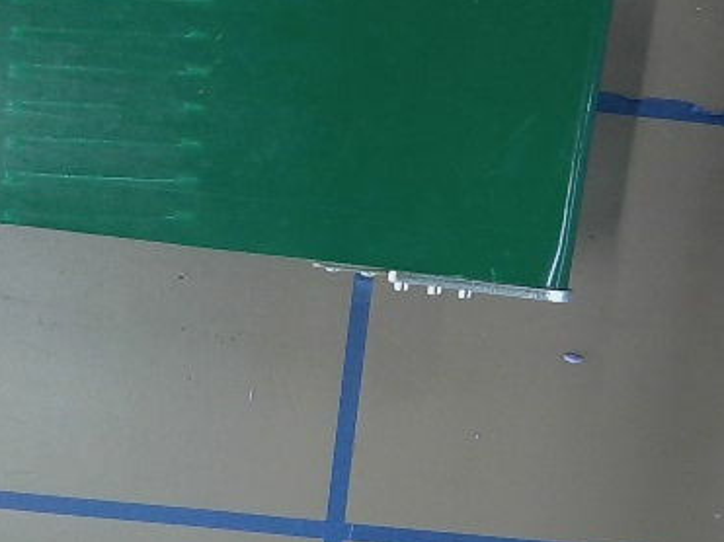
- How far from the camera would you say point (121,515) is (cm)? Reply in plain English.
- Roughly 48.1 cm.
- Relative to the camera, is the belt at pixel (176,51) nearer than point (211,480)? (yes/no)
- Yes
- So how far away from us is point (693,182) in this picture (cm)? Reply in plain English.
- Point (693,182) sits about 45.5 cm away.
